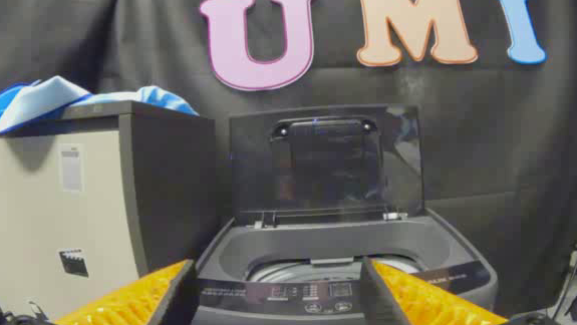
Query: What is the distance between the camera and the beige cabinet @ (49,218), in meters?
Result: 0.305
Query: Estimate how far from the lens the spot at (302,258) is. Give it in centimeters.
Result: 54.9
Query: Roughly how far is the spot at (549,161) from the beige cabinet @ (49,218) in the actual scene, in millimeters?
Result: 1085
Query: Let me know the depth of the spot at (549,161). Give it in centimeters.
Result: 70.7
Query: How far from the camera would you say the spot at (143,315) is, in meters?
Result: 0.096
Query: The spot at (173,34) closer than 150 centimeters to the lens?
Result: yep
